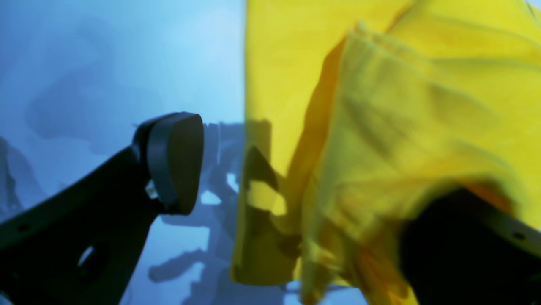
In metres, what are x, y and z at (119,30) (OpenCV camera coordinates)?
(-0.122, -0.099, 0.185)

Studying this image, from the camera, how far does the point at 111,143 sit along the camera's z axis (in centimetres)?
20.2

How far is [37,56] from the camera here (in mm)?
195

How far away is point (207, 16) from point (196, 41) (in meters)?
0.021

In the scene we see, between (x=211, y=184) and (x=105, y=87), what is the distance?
120mm

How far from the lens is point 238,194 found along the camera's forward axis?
0.196m

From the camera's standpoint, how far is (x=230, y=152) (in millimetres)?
192

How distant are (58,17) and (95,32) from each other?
35mm

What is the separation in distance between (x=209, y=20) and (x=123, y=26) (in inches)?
2.84

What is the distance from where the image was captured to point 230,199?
19.8 cm

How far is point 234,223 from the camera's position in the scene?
0.201m

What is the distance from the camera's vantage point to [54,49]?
0.632 feet

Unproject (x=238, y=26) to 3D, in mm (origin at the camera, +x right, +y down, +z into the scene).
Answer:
(-24, -96, 176)

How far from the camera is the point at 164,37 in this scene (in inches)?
7.21

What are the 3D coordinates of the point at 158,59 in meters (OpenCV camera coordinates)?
(-0.091, -0.075, 0.186)

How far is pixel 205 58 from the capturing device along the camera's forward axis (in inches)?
7.19

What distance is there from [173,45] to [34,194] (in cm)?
19.7

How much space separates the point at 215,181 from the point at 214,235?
50mm
